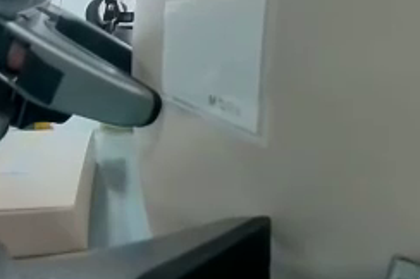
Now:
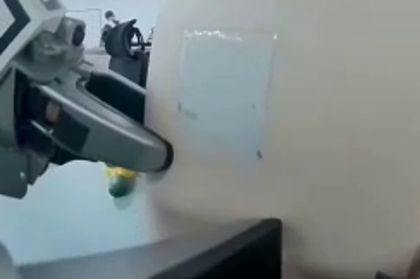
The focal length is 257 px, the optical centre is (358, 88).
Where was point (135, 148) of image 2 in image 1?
moved
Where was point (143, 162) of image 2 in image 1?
moved
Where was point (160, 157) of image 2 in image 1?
moved
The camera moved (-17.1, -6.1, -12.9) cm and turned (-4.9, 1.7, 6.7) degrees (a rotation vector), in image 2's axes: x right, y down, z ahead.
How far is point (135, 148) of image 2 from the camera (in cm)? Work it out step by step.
In image 1: it moved, so can't triangulate
Estimated depth ≈ 12.6 cm
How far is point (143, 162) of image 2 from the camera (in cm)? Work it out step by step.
In image 1: it moved, so can't triangulate
Estimated depth ≈ 13.1 cm
